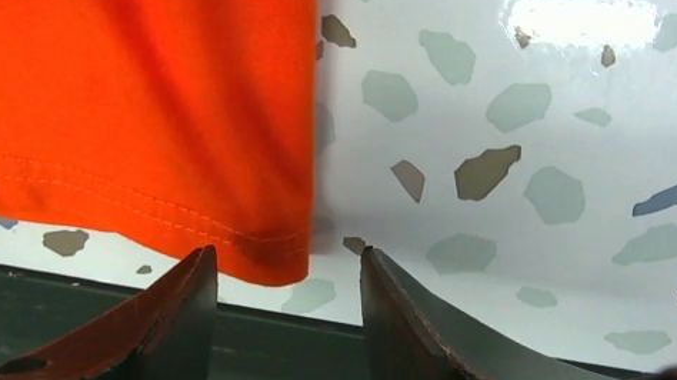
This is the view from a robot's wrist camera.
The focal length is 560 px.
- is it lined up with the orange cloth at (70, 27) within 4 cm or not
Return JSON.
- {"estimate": false}
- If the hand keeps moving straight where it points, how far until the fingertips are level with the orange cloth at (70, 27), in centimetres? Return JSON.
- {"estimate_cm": 4}
